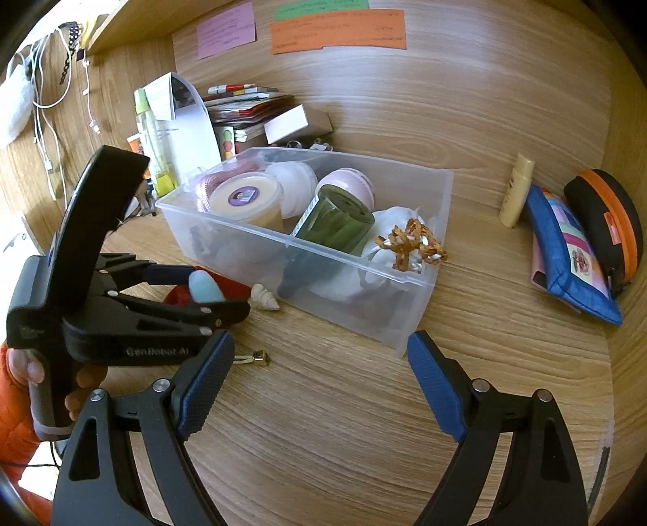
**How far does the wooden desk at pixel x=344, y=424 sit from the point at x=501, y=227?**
12 inches

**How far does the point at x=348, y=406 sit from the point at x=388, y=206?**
8 inches

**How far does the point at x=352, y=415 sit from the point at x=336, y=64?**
16 inches

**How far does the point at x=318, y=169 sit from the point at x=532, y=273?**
11 inches

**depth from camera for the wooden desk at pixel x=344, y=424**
5 inches

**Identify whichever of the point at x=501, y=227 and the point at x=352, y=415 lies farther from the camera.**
the point at x=501, y=227

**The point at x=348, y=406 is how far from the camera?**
6 inches

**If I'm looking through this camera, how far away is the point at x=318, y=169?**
11 inches

